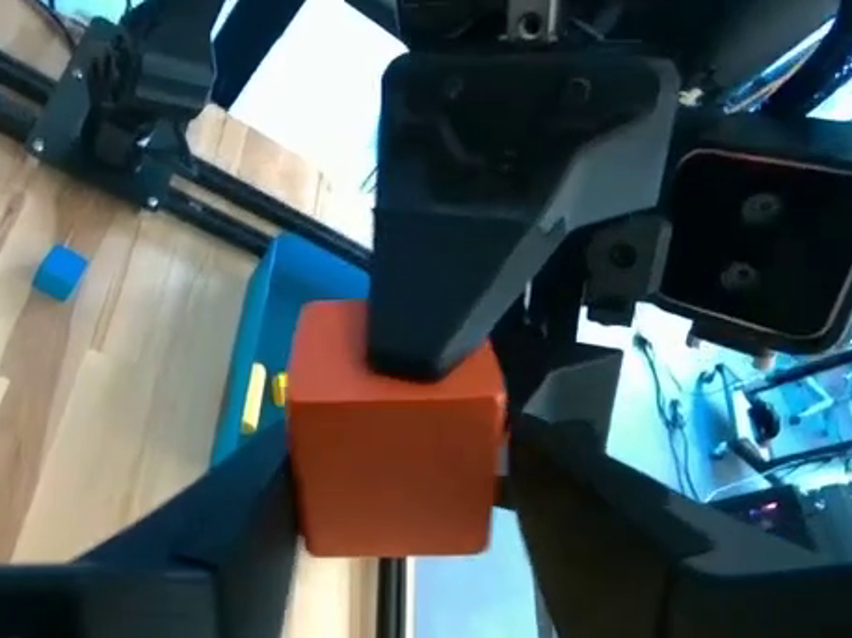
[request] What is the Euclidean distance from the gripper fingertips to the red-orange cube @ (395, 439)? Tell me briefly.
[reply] Looks like 2.4 cm.
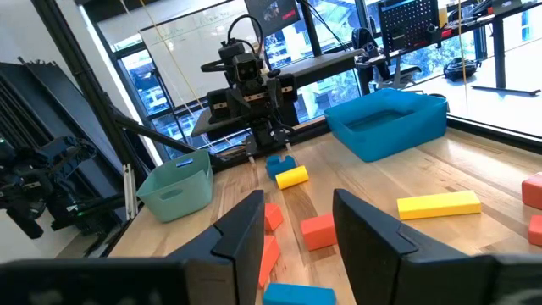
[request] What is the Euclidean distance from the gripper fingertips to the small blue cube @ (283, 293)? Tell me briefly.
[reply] Looks like 22.8 cm.
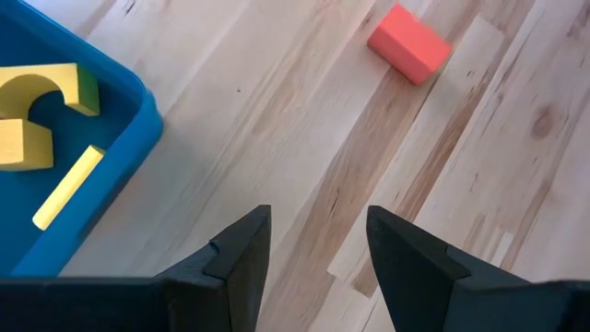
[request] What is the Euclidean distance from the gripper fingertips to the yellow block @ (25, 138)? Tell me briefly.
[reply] Looks like 21.5 cm.
